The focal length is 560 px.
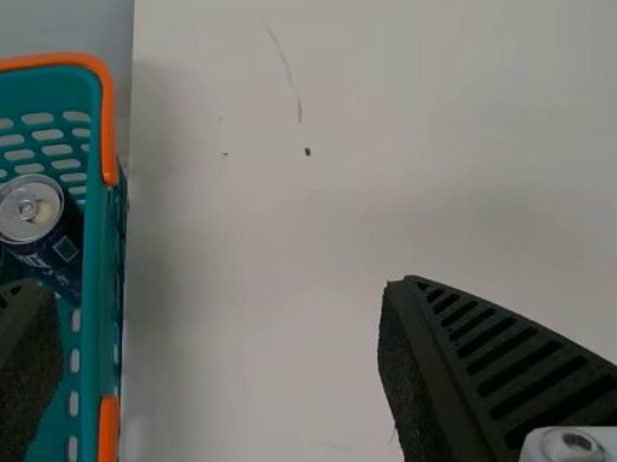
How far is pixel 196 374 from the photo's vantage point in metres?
0.323

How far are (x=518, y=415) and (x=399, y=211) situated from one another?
0.960ft

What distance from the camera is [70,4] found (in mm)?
509

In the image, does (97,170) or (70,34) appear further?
(70,34)

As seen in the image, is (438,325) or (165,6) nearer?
(438,325)

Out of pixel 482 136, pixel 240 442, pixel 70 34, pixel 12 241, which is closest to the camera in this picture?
pixel 240 442

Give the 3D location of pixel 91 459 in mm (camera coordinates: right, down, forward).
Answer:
(-99, 105, 241)

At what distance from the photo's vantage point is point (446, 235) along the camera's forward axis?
1.187 ft

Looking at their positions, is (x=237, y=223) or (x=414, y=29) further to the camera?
(x=414, y=29)

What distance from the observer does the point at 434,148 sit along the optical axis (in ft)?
1.283

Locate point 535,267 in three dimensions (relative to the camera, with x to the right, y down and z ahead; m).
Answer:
(0.138, 0.022, 0.352)

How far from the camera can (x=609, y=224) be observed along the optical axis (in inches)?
14.34

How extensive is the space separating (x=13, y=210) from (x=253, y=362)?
0.195m

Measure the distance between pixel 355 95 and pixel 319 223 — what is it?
0.108m

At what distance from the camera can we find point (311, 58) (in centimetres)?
42.9

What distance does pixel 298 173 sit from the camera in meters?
0.383

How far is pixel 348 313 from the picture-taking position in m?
0.339

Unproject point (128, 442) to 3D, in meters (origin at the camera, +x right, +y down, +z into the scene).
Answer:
(-0.103, 0.122, 0.306)

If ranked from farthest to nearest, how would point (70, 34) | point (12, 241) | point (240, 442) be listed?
point (70, 34), point (12, 241), point (240, 442)

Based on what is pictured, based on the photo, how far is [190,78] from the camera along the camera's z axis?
1.388 feet

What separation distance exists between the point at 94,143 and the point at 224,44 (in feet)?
0.537

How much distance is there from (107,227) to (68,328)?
221mm

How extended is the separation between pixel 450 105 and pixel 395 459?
0.244 metres
